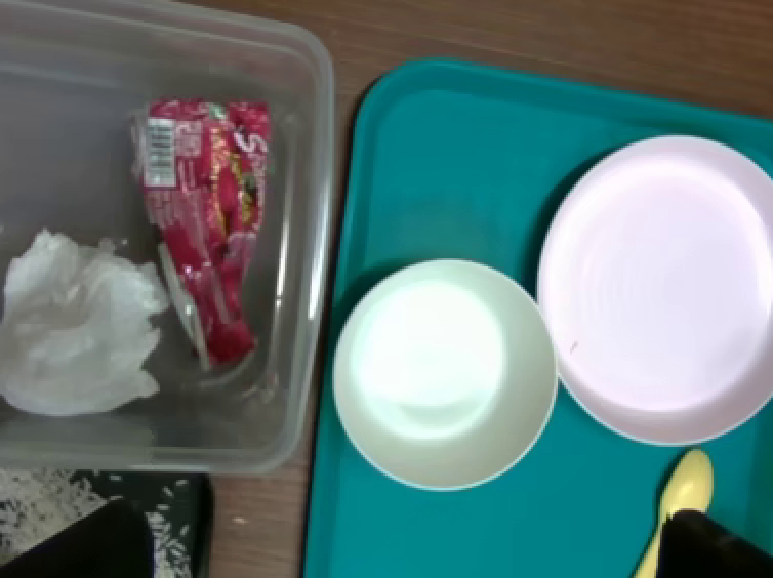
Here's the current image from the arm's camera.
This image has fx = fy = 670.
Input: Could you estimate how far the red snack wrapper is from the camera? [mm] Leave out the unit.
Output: 346
